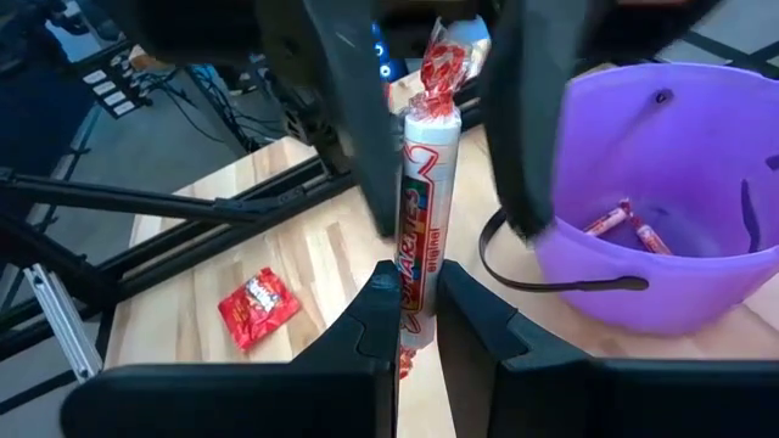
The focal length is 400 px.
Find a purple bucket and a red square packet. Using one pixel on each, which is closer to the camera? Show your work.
Purple bucket: at (670, 145), depth ≈ 31.4 cm
Red square packet: at (258, 308), depth ≈ 42.9 cm
Depths: 31.4 < 42.9
Closer to the camera: purple bucket
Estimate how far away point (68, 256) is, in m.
0.461
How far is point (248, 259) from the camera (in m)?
0.495
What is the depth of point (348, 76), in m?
0.086
